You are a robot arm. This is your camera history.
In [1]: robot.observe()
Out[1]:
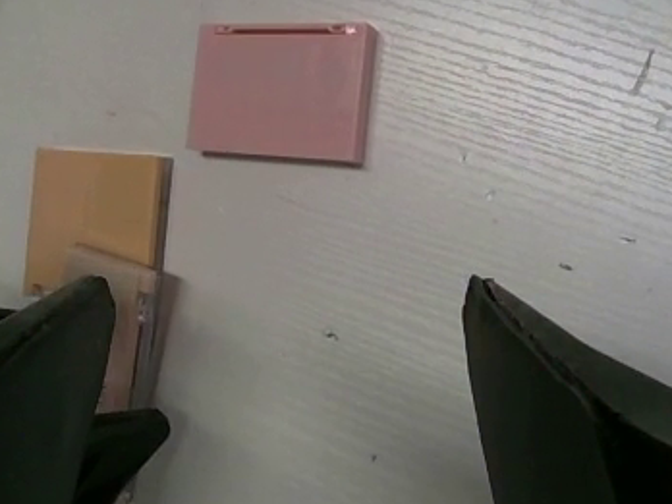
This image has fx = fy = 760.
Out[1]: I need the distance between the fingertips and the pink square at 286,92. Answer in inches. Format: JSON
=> {"estimate_in": 6.1}
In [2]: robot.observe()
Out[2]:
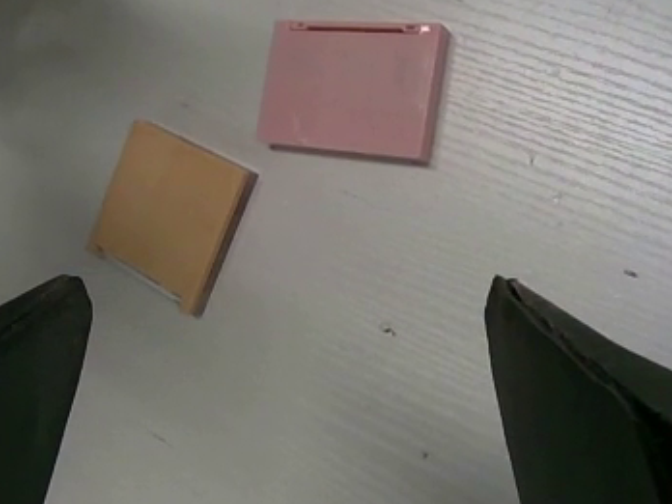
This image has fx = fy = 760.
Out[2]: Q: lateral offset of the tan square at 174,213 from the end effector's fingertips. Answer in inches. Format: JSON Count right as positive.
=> {"right_in": -2.3}
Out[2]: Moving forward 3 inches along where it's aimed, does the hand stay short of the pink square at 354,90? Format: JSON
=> {"estimate": true}
